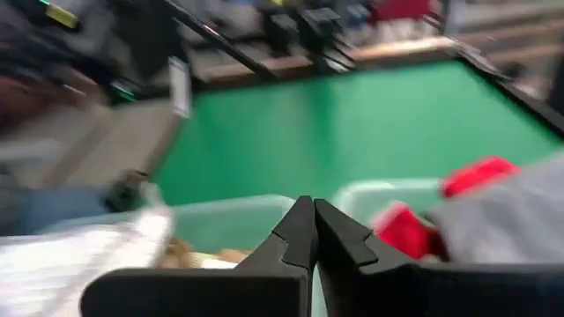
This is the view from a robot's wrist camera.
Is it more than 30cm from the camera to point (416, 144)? yes
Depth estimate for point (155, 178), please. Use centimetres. Its depth is about 53.2cm.
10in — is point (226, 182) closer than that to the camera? no
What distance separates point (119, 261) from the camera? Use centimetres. The camera is 20.4cm from point (119, 261).
